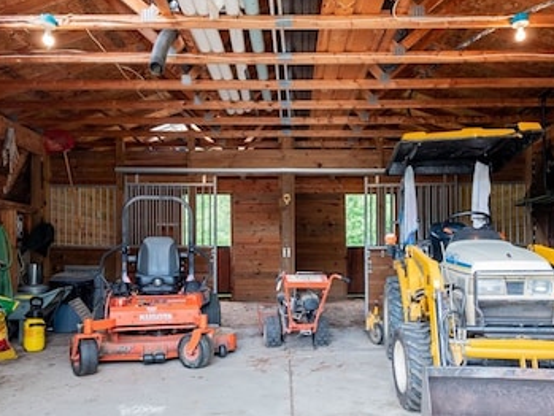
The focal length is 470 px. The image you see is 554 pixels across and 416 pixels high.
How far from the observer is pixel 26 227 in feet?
23.2

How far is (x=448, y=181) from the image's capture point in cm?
711

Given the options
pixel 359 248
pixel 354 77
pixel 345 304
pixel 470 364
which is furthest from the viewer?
pixel 359 248

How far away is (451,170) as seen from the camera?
4434mm

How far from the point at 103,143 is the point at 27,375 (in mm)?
4642

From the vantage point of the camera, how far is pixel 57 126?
697 centimetres

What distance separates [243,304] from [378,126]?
4.14 metres

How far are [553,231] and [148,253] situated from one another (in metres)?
5.36

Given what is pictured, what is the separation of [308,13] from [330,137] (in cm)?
382

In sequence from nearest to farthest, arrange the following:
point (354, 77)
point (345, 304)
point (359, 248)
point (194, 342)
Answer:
point (194, 342) < point (354, 77) < point (345, 304) < point (359, 248)

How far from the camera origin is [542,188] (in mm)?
5975

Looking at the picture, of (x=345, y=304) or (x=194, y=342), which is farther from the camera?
(x=345, y=304)

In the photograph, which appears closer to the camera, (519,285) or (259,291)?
(519,285)

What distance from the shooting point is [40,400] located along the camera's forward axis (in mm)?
3360

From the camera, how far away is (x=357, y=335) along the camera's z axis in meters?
5.66

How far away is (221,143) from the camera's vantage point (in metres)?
8.27

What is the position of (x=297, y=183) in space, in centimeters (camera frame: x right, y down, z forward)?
(47, -46, 951)

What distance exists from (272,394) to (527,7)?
3587 mm

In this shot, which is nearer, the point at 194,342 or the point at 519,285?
the point at 519,285

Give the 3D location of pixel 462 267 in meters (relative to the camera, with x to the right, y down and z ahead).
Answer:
(1.21, 0.39, 2.89)

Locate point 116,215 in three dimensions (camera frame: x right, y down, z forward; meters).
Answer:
(-2.53, 0.16, 7.81)

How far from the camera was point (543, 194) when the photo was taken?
18.7ft

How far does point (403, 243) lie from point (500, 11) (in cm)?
212
